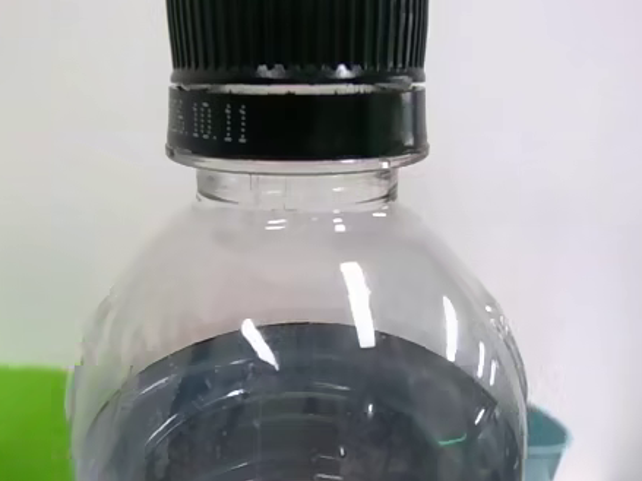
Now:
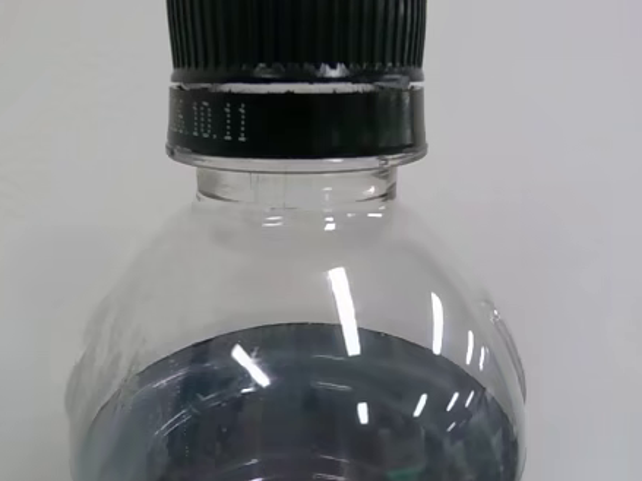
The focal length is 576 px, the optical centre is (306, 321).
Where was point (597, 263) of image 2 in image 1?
[463, 172]
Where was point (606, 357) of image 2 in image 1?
[468, 234]
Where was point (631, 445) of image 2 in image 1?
[484, 299]
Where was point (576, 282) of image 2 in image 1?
[450, 181]
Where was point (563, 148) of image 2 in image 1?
[445, 100]
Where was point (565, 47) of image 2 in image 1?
[449, 44]
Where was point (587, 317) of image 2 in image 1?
[456, 205]
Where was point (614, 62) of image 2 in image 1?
[479, 57]
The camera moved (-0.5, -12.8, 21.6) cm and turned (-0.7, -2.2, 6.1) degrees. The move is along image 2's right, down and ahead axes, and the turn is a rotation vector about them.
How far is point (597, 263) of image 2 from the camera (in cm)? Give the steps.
Match in image 1: (463, 172)
Lens distortion: small
Without the rotation = (463, 172) rotated by (0.7, 2.2, -6.1) degrees = (470, 146)
Shift in x = 470 - 597 = -127 px
Pixels from centre = 470 - 306 = 164 px
Depth = (focal length * move right - pixels from centre * move ahead) / shift = (576 * (-0.5) - 164 * 21.6) / (-127) = (-288 - 3542.4) / (-127) = -3830.4 / (-127) = 30.2 cm
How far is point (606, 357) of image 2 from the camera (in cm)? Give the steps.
Match in image 1: (468, 234)
Lens distortion: small
Without the rotation = (468, 234) rotated by (0.7, 2.2, -6.1) degrees = (482, 208)
Shift in y = 208 - 357 = -149 px
Pixels from centre = 208 - 321 = -113 px
Depth = (focal length * move down - pixels from centre * move ahead) / shift = (576 * (-12.8) - (-113) * 21.6) / (-149) = (-7372.8 - (-2440.8)) / (-149) = -4932 / (-149) = 33.1 cm
